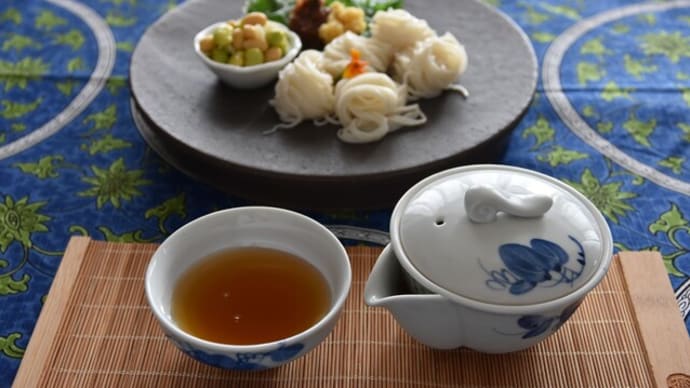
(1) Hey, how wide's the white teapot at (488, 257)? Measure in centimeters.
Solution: 10.0 centimetres.
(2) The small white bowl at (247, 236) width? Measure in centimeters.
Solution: 8.9 centimetres.
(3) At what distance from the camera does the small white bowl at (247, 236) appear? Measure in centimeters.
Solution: 51.8 centimetres.
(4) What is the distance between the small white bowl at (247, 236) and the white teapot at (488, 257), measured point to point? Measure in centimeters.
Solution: 11.9 centimetres.
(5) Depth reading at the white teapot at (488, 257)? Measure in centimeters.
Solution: 45.6 centimetres.
